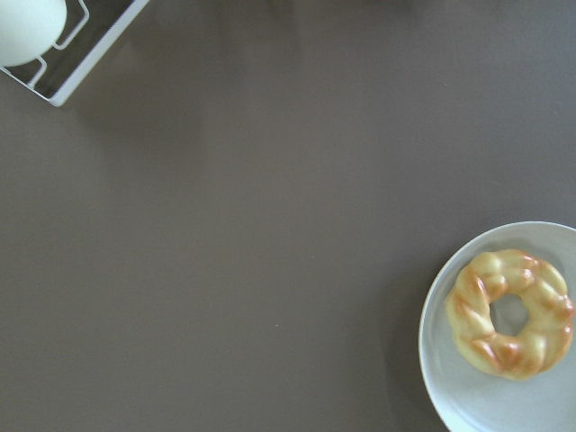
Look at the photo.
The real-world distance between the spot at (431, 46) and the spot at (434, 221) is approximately 149 mm.
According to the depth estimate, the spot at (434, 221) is 328 mm from the camera.
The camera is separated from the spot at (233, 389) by 293 mm.
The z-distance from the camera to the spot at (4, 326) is 280 mm.
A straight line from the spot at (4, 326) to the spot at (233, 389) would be 160 mm long.
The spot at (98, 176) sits 301 mm from the camera.
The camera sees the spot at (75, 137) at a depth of 303 mm.
